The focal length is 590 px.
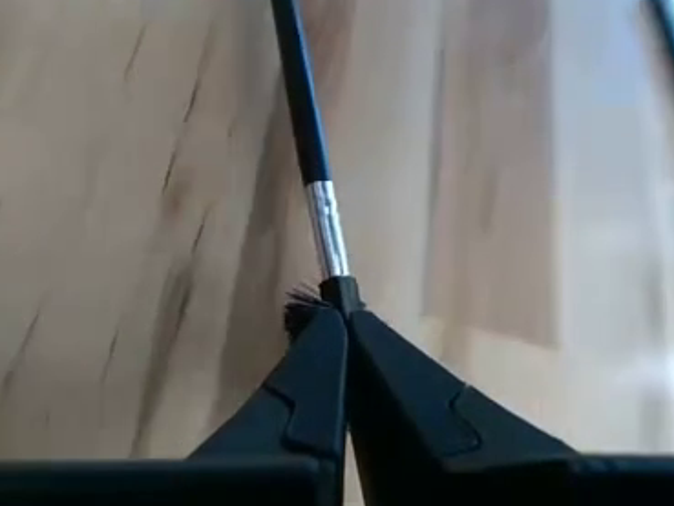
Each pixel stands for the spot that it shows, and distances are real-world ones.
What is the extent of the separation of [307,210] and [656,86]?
0.17 meters

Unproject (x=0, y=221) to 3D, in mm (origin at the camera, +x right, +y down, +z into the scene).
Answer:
(-59, -5, 100)

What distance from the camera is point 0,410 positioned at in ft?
0.30

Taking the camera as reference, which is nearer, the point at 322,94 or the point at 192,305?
the point at 192,305

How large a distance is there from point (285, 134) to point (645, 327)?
122 millimetres

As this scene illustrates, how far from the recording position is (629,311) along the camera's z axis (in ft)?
0.59

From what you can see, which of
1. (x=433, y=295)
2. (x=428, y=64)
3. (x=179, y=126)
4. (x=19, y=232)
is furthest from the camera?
(x=428, y=64)

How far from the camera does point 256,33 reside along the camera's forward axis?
0.14 metres

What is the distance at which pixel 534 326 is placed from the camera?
15.8 centimetres

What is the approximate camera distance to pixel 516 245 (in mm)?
163

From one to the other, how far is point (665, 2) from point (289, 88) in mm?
196

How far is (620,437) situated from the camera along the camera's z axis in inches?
6.36

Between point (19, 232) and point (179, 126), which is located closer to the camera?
point (19, 232)

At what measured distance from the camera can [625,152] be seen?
0.20 m

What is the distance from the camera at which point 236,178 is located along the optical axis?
0.13 meters

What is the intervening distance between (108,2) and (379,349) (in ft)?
0.31

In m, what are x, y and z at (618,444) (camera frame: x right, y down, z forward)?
(0.073, 0.050, 0.160)

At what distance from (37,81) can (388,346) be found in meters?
0.08

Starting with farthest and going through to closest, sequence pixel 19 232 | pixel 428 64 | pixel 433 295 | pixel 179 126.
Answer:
pixel 428 64 → pixel 433 295 → pixel 179 126 → pixel 19 232

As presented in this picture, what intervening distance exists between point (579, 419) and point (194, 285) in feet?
0.34

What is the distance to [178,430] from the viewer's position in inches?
4.16

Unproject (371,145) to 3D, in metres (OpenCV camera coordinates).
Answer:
(0.008, -0.027, 0.148)
